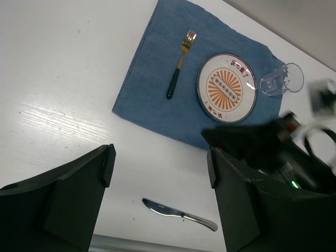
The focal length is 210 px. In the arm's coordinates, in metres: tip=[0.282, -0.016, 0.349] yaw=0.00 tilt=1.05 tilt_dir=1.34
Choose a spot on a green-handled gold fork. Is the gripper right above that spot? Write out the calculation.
Green-handled gold fork: at (178, 68)
Going straight down, the gripper lands at: (109, 151)
Error right in the picture ≈ 0.160 m
Error up in the picture ≈ 0.212 m
Picture right, in the arm's axes = (cos(yaw), sin(yaw)) = (cos(0.00), sin(0.00)) = (1.000, 0.000)
Picture up, in the arm's axes = (-sin(yaw), cos(yaw)) = (0.000, 1.000)
Move = error right * picture right + error up * picture up = 0.160 * (1.000, 0.000) + 0.212 * (0.000, 1.000) = (0.160, 0.212) m
Goal = tip + move = (0.282, -0.016) + (0.160, 0.212) = (0.442, 0.196) m
Distance to move = sqrt(0.160^2 + 0.212^2) = 0.266 m
Lined up (within 0.02 m)? 0.266 >= 0.02, so no
